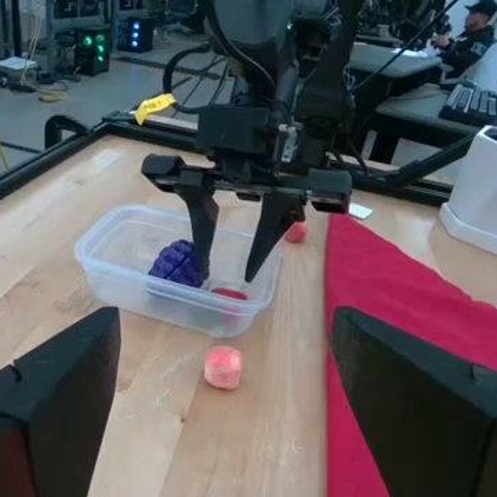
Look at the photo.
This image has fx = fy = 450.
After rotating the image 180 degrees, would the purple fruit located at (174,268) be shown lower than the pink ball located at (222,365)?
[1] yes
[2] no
1
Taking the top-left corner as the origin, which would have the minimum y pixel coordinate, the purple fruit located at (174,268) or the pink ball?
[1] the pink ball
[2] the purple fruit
2
